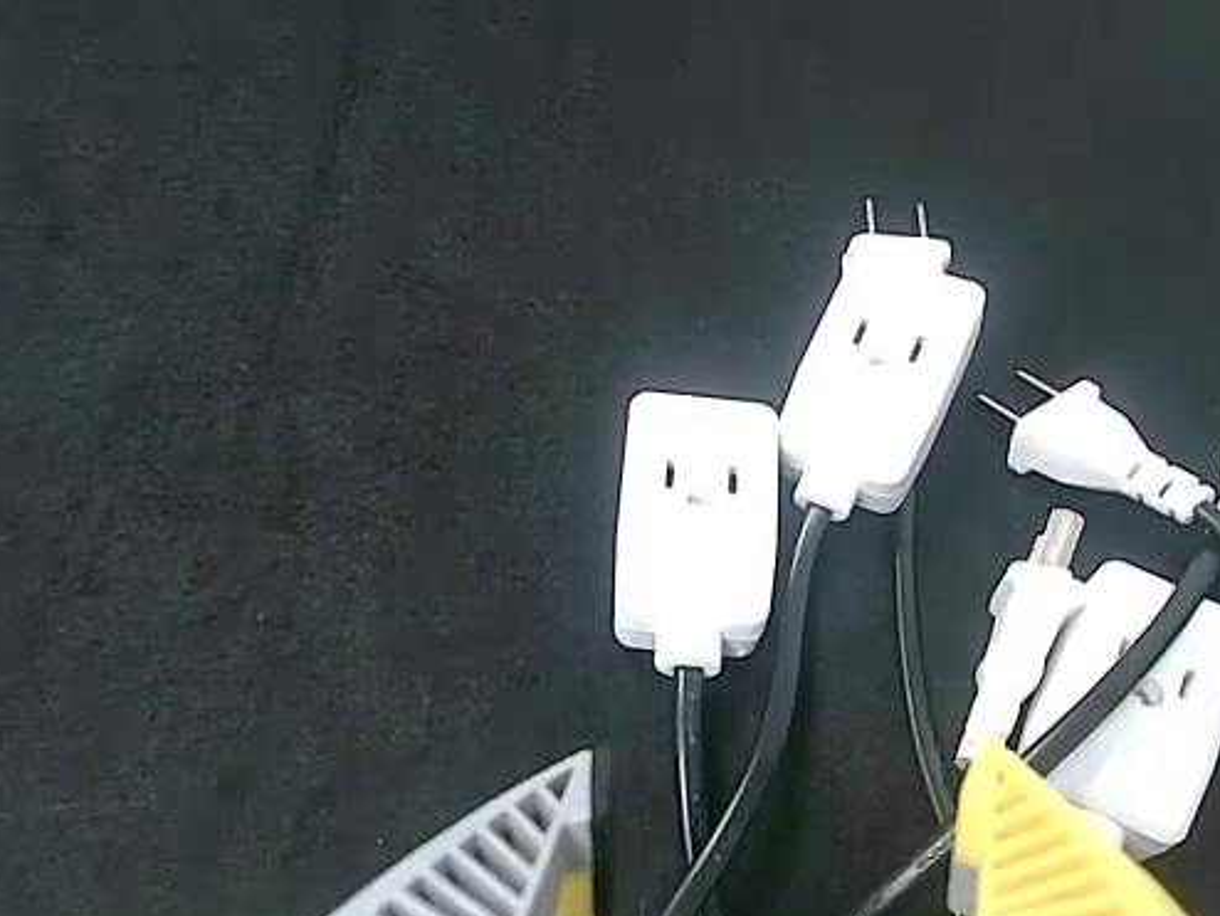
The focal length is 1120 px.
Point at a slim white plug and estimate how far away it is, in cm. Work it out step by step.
Pixel: (1033, 598)
Edges: (955, 755), (1079, 516)
Apparent span = sqrt((1079 - 955)^2 + (755 - 516)^2) = 269 px
Actual span: about 5.2 cm
Distance from the camera = focal length * actual span / apparent span = 1120 * 5.2 / 269 = 21.7 cm
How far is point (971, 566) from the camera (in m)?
0.232
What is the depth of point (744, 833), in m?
0.201
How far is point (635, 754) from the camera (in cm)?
20.6
